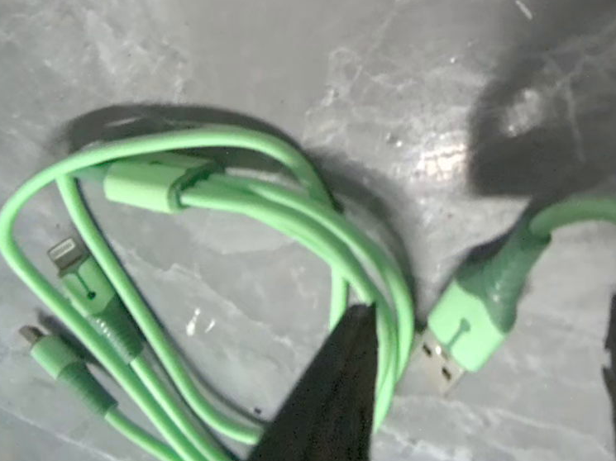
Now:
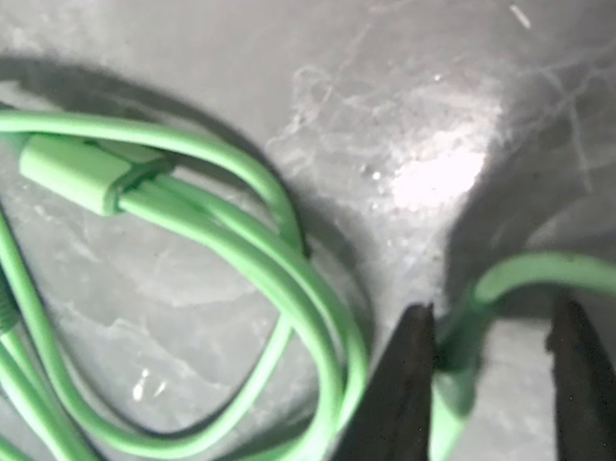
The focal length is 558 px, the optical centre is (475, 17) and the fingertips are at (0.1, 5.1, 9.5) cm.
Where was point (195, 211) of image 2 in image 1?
[244, 194]
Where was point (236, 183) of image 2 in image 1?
[276, 168]
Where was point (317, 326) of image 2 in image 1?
[359, 274]
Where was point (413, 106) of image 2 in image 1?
[431, 84]
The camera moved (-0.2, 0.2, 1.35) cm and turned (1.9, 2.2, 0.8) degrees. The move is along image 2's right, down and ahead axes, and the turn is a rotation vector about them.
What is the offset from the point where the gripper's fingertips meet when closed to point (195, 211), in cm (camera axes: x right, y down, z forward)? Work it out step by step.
Same point in image 1: (244, 194)
Lens distortion: small
With the camera's turn undone = (244, 194) rotated by (-1.9, -2.2, -0.8) degrees = (218, 221)
Shift in x = 218 - 195 = 23 px
Pixels from centre = 218 - 475 = -257 px
Depth = (focal length × move right - pixels from centre × move ahead) / shift = (558 × (-0.2) - (-257) × 1.35) / 23 = (-111.6 - (-346.95)) / 23 = 235.35 / 23 = 10.2 cm
Right of the camera ≈ -5.2 cm
Down from the camera ≈ 3.3 cm
From the fingertips = (right, down, depth) - fingertips = (-5.2, 3.3, 10.2) - (0.1, 5.1, 9.5) = (-5.3, -1.8, 0.7) cm
Between the fingers? no
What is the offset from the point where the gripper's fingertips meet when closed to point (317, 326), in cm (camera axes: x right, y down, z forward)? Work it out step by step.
Same point in image 1: (359, 274)
Lens distortion: small
With the camera's turn undone = (359, 274) rotated by (-1.9, -2.2, -0.8) degrees = (338, 301)
Shift in y = 301 - 326 = -25 px
Pixels from centre = 301 - 17 = 284 px
Depth = (focal length × move down - pixels from centre × move ahead) / shift = (558 × 0.2 - 284 × 1.35) / (-25) = (111.6 - 383.4) / (-25) = -271.8 / (-25) = 10.9 cm
Right of the camera ≈ -3.1 cm
Down from the camera ≈ 5.7 cm
From the fingertips = (right, down, depth) - fingertips = (-3.1, 5.7, 10.9) - (0.1, 5.1, 9.5) = (-3.2, 0.6, 1.4) cm
Between the fingers? maybe
